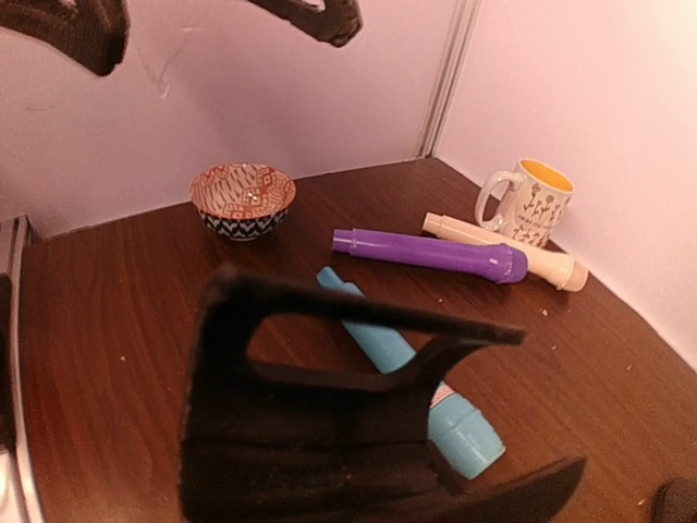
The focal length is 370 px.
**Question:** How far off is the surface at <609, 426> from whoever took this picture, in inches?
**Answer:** roughly 11.4 inches

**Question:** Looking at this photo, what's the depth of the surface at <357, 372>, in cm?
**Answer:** roughly 30.4 centimeters

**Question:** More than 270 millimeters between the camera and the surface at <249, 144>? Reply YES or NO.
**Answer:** YES

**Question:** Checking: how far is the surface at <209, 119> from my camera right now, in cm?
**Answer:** roughly 45.3 centimeters

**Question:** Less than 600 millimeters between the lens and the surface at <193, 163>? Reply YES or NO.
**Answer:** YES

